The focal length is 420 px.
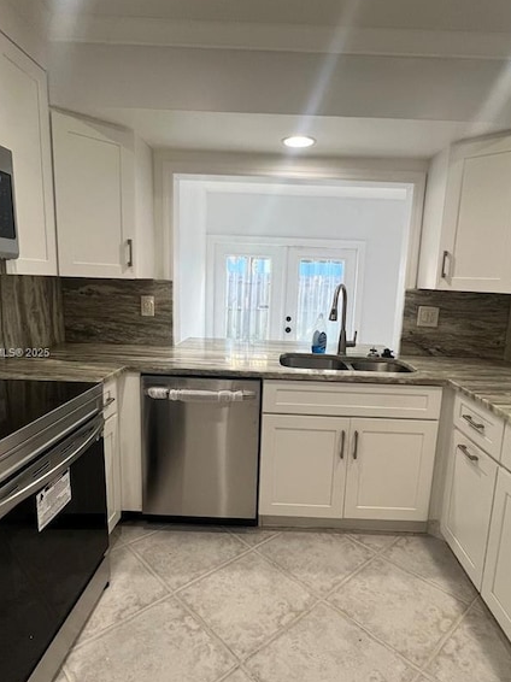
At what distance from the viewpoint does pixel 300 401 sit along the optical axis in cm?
208

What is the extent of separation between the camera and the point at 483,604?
170 centimetres

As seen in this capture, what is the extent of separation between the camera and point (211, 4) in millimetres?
1771

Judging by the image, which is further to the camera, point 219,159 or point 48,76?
point 219,159

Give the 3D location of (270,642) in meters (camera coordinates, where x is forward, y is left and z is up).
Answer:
(1.52, -0.06, -1.13)

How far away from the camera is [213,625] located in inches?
62.5

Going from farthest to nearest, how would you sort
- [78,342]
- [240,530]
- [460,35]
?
[78,342] → [240,530] → [460,35]

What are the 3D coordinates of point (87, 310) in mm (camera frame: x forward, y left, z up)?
(2664, 1035, 183)

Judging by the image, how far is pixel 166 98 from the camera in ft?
6.43

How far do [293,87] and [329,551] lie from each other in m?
2.22

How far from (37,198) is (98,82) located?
0.60 m

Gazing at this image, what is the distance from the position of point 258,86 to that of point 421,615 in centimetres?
239

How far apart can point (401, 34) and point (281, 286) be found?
3.37 m

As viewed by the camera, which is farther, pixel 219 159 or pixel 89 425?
pixel 219 159

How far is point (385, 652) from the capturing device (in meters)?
1.47

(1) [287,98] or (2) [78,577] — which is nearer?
(2) [78,577]

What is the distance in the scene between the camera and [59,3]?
1850mm

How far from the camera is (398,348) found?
262 cm

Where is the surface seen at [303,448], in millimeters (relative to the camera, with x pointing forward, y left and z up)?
(2120, -252, -561)

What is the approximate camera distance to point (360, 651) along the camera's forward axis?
148 centimetres

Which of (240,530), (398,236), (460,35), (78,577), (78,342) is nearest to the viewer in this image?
(78,577)

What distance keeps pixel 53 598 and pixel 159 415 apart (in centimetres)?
90

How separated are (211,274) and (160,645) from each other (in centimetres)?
408
